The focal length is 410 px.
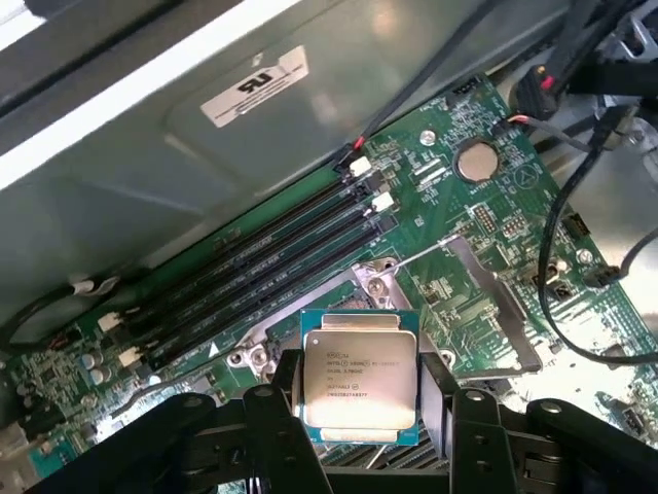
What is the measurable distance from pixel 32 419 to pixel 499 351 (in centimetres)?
24.2

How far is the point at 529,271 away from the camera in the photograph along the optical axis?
0.682 feet

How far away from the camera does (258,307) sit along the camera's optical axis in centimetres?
21.4

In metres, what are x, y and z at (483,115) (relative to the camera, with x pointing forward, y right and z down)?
(0.212, 0.082, -0.071)

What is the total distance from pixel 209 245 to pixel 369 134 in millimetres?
103

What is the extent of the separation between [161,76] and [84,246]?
107 millimetres

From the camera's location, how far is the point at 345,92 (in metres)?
0.144

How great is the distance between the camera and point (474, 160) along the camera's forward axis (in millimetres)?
206

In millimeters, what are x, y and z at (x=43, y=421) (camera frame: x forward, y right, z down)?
(209, -149, 89)

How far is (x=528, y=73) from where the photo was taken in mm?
183

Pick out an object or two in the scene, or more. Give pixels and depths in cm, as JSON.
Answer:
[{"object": "socket", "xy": [378, 281], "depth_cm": 20.5}, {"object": "cpu", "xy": [357, 373], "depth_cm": 13.6}, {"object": "grey case wall", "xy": [206, 155], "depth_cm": 12.9}, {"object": "board", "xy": [463, 206], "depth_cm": 21.1}]

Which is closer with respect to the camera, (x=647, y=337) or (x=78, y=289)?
(x=78, y=289)

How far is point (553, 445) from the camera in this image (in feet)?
0.297

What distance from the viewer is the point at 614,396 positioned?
0.205m

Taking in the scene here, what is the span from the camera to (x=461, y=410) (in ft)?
0.316

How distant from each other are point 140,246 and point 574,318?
21.7 cm

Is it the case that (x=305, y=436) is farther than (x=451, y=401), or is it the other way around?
(x=451, y=401)

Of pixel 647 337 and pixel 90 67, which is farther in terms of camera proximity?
pixel 647 337
